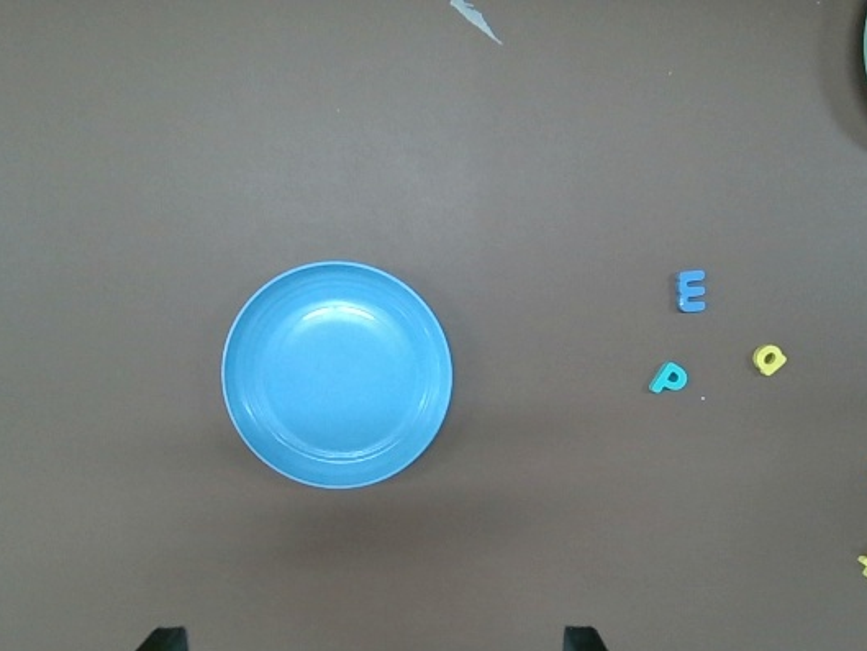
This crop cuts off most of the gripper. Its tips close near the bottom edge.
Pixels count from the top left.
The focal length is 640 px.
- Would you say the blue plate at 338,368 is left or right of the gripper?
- It's left for the blue plate at 338,368.
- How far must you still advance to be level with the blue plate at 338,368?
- That'd be 41 centimetres.
